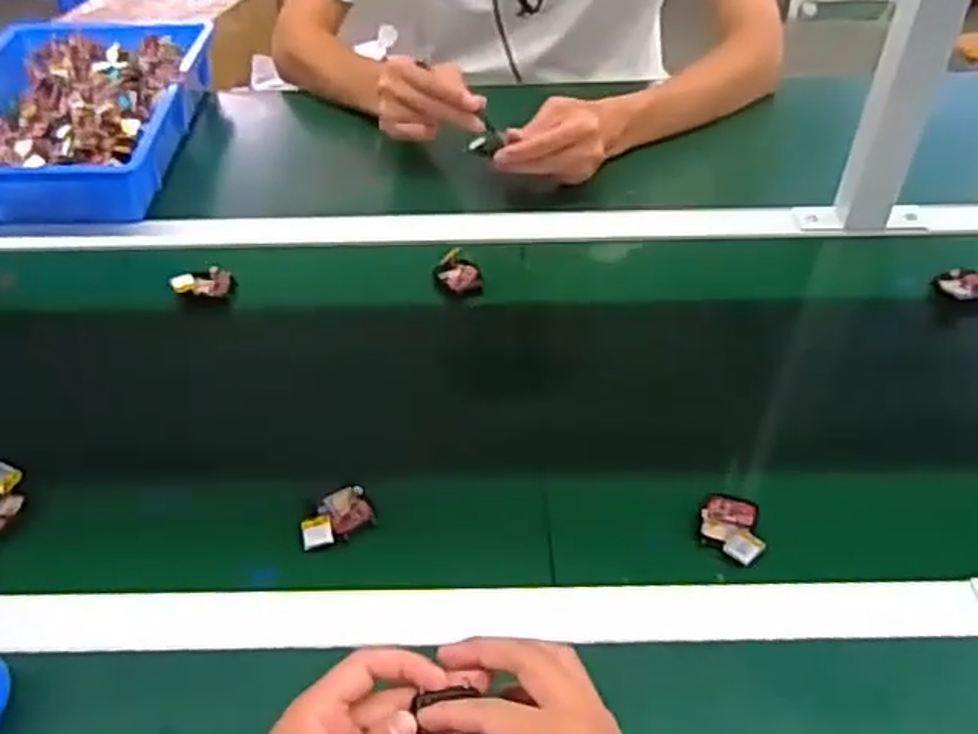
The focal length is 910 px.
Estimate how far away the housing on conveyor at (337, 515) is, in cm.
62.2
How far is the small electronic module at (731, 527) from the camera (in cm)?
60.9
